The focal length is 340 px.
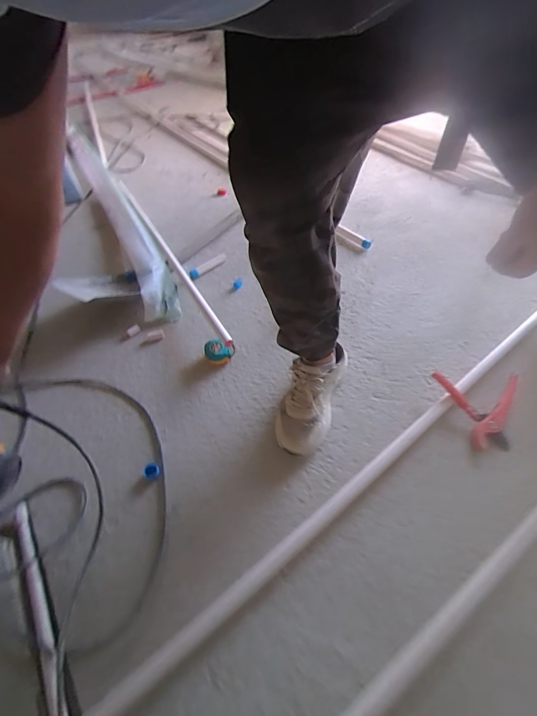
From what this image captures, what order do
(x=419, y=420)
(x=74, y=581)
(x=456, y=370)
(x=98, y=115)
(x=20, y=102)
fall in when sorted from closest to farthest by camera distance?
(x=20, y=102)
(x=74, y=581)
(x=419, y=420)
(x=456, y=370)
(x=98, y=115)

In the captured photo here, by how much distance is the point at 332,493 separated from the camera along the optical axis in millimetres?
668

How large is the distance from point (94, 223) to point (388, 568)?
4.886 feet

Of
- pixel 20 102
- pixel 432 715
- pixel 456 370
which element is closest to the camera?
pixel 20 102

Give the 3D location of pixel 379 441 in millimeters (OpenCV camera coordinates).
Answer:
(235, 178, 730)

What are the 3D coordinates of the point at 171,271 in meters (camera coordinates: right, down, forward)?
(-0.301, -0.269, 1.068)

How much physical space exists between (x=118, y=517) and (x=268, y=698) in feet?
1.247

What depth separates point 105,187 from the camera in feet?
4.741

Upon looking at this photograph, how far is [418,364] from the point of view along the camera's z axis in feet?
2.793

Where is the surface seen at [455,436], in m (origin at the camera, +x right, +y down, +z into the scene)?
(0.388, 0.162, 0.713)

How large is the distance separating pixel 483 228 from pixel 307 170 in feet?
3.631

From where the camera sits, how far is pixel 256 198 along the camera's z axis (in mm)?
430

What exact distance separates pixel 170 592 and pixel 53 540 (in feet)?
0.845

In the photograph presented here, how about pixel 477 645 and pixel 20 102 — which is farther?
pixel 477 645

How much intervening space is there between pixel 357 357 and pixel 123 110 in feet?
7.735

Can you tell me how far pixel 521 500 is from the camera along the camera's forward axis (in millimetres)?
640

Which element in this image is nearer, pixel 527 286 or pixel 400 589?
pixel 400 589

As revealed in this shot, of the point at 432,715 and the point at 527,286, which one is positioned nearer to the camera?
the point at 432,715

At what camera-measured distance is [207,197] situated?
150.3 centimetres

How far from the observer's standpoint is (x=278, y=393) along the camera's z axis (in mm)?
826

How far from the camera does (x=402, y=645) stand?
0.524 meters

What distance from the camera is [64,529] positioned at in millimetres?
660

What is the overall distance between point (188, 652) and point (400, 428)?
55.0 centimetres
